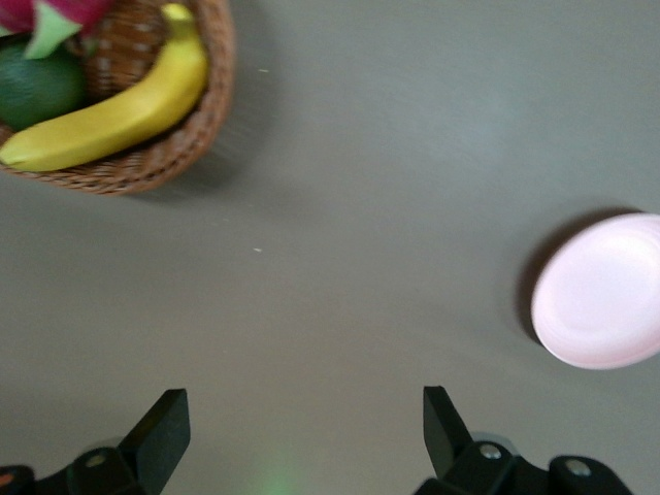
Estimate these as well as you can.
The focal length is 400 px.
How far are the pincers' tips from the yellow banana? Answer in inches. Digits only.
11.8
Looking at the gripper, is the wicker basket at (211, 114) off to its left or its right?
left
distance camera the wicker basket
Answer in inches. Digits only.
12.9
